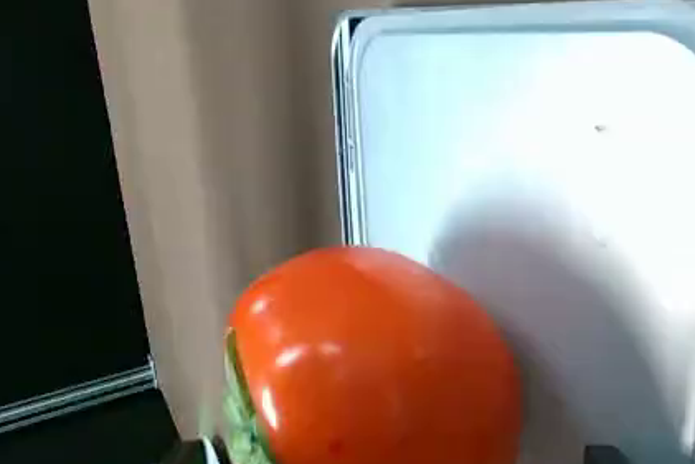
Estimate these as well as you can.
Input: Compared with the jaws, is the scale at <568, 157> on the left or the right? Answer in a sentence.
Output: The scale at <568, 157> is positioned to the gripper's right.
Input: Which way, and how far, should the hand shift sideways to be centered on the tomato at <373, 421> (cm)? Answer in a sentence.
Output: For the fingers to line up with the tomato at <373, 421>, the hand should shift 0.5 centimetres to the left.
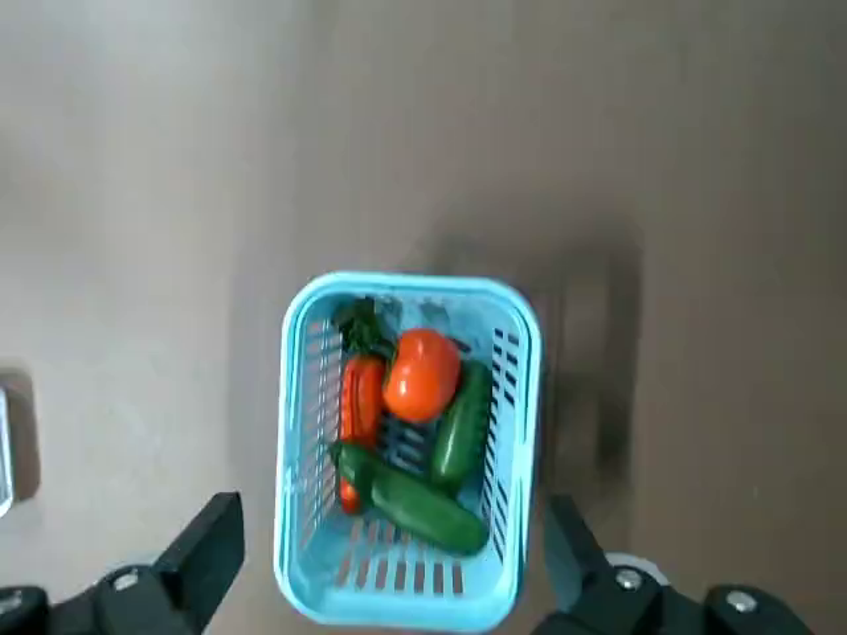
Input: Compared with the jaws, is the shopping basket at <309, 529> on the left or the right? Answer in a sentence.
Output: The shopping basket at <309, 529> is positioned to the gripper's left.
Input: Which way, and how far, should the hand shift sideways to be centered on the green vegetable at <426, 507> (cm)? Answer in a sentence.
Output: For the fingers to line up with the green vegetable at <426, 507>, the hand should shift 0.9 centimetres to the right.
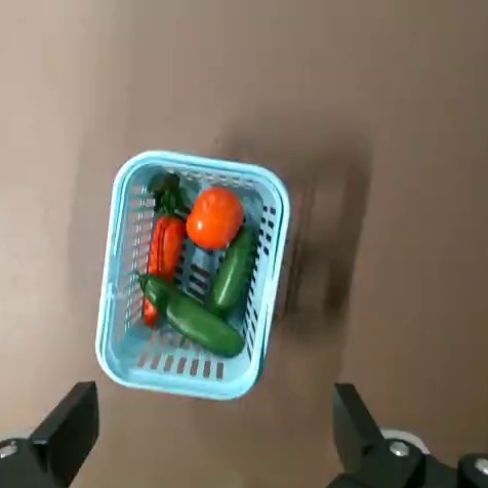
Input: Compared with the jaws, is the tomato at <215, 217> on the left or the right? Answer in a sentence.
Output: The tomato at <215, 217> is positioned to the gripper's left.
